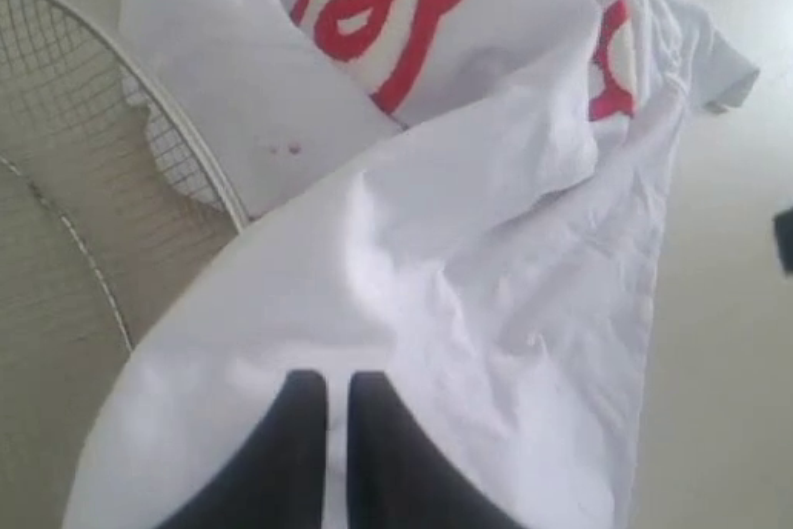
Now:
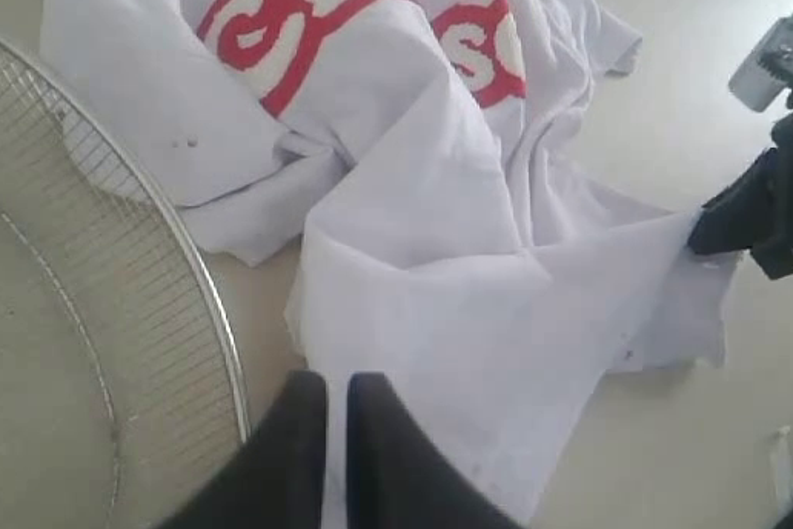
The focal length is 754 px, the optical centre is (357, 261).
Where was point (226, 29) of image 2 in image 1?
[324, 14]
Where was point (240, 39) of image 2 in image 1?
[341, 24]
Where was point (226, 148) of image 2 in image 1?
[324, 158]
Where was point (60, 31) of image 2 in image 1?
[141, 9]
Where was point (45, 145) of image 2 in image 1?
[117, 139]
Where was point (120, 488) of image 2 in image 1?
out of view
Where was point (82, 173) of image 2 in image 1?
[157, 173]
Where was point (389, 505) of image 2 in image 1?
on the gripper
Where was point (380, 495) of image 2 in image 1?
on the gripper
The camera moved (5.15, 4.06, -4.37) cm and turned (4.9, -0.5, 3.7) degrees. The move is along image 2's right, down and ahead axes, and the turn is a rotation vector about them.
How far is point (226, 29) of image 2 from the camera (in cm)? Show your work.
In image 1: (324, 14)
Lens distortion: small
Without the rotation = (324, 14) rotated by (-4.9, 0.5, -3.7) degrees = (318, 86)
Disparity in x = 318 − 226 = 92 px
Pixels from centre = 318 − 357 = -39 px
Depth = (focal length × move right − pixels from centre × move ahead) ÷ disparity = (754 × 5.15 − (-39) × (-4.37)) ÷ 92 = (3883.1 − 170.43) ÷ 92 = 3712.67 ÷ 92 = 40.4 cm
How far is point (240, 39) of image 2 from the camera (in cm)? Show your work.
In image 1: (341, 24)
Lens distortion: small
Without the rotation = (341, 24) rotated by (-4.9, 0.5, -3.7) degrees = (335, 94)
Disparity in x = 335 − 240 = 95 px
Pixels from centre = 335 − 357 = -22 px
Depth = (focal length × move right − pixels from centre × move ahead) ÷ disparity = (754 × 5.15 − (-22) × (-4.37)) ÷ 95 = (3883.1 − 96.14) ÷ 95 = 3786.96 ÷ 95 = 39.9 cm
